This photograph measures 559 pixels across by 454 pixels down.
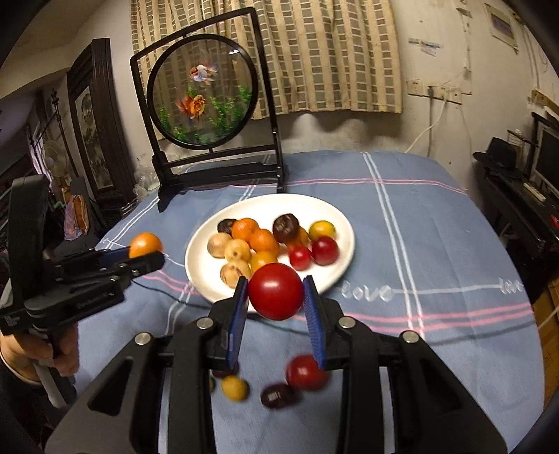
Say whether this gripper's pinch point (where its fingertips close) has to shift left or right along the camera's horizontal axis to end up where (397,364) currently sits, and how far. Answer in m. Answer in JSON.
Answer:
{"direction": "right", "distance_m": 0.043}

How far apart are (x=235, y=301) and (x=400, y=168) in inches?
20.68

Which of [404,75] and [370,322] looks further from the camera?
[404,75]

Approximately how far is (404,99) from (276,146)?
2.731 feet

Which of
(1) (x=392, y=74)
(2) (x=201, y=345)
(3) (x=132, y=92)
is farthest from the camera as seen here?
(3) (x=132, y=92)

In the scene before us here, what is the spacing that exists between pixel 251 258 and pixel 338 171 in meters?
0.324

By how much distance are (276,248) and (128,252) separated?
7.73 inches

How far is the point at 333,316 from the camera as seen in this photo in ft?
0.272

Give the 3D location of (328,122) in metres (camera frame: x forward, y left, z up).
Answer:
(0.974, -0.260, 0.536)

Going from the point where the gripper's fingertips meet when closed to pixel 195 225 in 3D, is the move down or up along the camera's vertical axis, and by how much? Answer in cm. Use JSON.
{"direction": "up", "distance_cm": 4.1}

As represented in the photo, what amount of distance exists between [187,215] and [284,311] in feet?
1.391

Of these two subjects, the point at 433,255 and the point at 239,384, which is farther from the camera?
the point at 433,255

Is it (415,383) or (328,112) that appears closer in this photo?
(415,383)

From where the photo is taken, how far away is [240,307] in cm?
9.3

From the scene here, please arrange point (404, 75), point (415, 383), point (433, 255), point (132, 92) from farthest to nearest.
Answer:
point (132, 92) → point (404, 75) → point (433, 255) → point (415, 383)

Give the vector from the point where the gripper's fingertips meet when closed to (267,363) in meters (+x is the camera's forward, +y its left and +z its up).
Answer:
(0.069, 0.012, -0.110)

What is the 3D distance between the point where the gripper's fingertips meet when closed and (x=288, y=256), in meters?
0.190

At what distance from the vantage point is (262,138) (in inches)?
43.22

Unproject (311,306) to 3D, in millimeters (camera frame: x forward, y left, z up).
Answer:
(94, -16, -36)

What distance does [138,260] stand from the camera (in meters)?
0.159

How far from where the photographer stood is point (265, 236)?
30.1cm

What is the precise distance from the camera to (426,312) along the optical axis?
0.639ft

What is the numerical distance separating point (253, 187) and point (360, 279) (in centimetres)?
36.5

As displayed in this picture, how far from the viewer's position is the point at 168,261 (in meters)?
0.353

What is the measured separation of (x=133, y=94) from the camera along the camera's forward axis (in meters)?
1.041

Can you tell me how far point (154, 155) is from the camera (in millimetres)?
508

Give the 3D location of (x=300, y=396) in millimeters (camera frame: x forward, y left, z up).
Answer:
(163, -24, -166)
